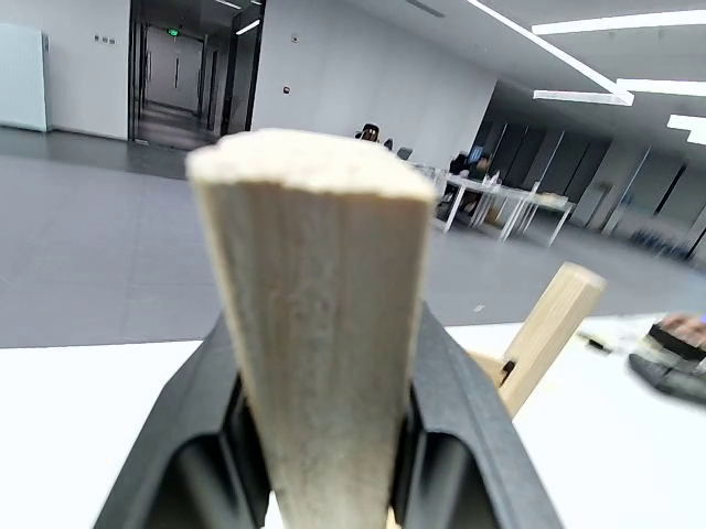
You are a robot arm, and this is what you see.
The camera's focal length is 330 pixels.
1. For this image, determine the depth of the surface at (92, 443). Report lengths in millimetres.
Approximately 286 millimetres
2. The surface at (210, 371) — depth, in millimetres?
Approximately 62 millimetres
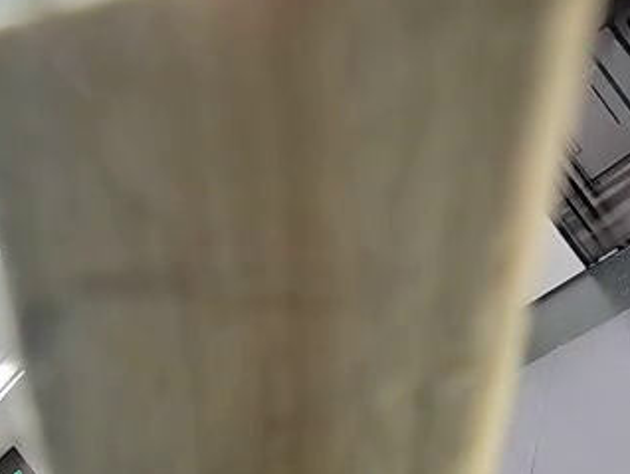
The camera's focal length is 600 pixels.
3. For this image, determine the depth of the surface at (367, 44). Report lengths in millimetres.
Approximately 42 millimetres
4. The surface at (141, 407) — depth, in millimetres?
Approximately 46 millimetres
